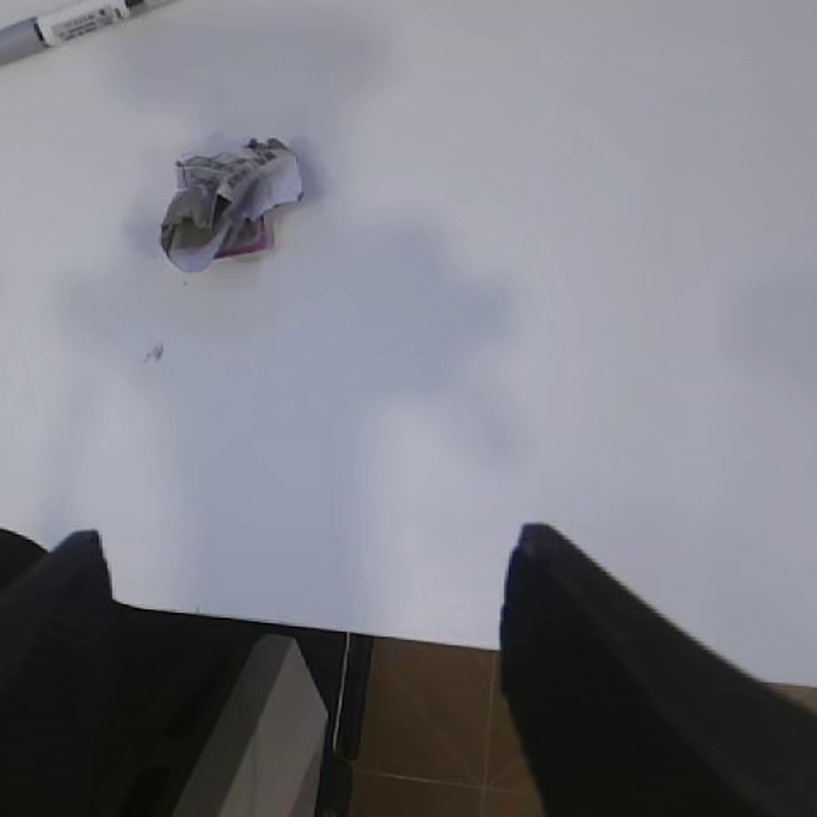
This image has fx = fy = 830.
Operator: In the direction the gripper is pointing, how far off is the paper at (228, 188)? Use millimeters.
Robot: 192
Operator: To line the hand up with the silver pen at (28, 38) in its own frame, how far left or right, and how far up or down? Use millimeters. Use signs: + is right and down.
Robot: -99, -58
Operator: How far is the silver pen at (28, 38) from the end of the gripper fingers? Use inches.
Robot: 10.7
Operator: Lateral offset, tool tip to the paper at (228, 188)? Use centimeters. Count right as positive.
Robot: -2.2
